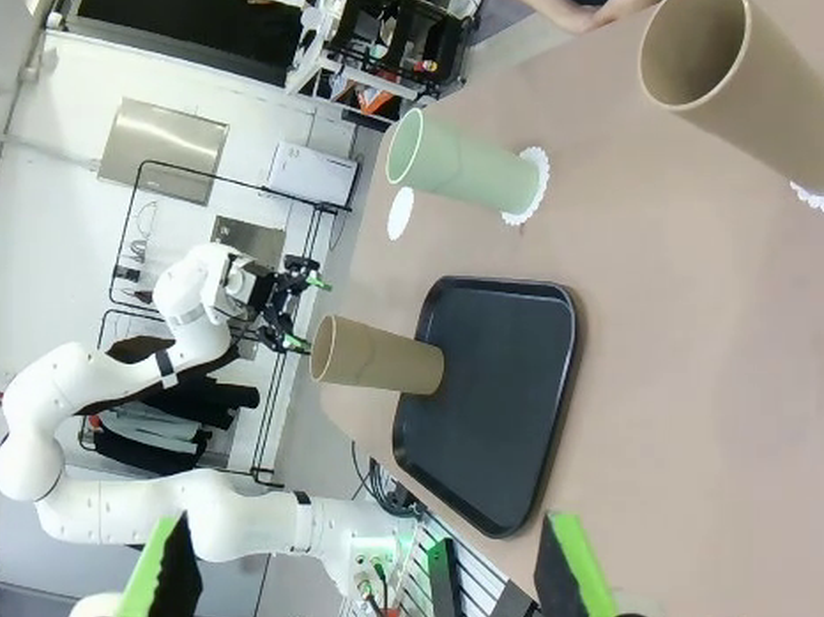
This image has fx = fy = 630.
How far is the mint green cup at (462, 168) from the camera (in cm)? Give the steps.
Actual size: about 7.1 cm
Edge pixels: (455, 198), (471, 136)
Size in pixels = sqrt((471 - 455)^2 + (198 - 136)^2) = 64 px
Distance = focal length * actual size / size in pixels = 630 * 7.1 / 64 = 69.9 cm
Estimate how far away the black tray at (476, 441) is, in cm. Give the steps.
Actual size: about 26.4 cm
Edge pixels: (456, 509), (512, 281)
Size in pixels = sqrt((512 - 456)^2 + (509 - 281)^2) = 235 px
Distance = focal length * actual size / size in pixels = 630 * 26.4 / 235 = 70.8 cm
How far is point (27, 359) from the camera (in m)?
4.309
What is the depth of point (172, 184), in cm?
437.1
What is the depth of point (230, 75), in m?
4.371
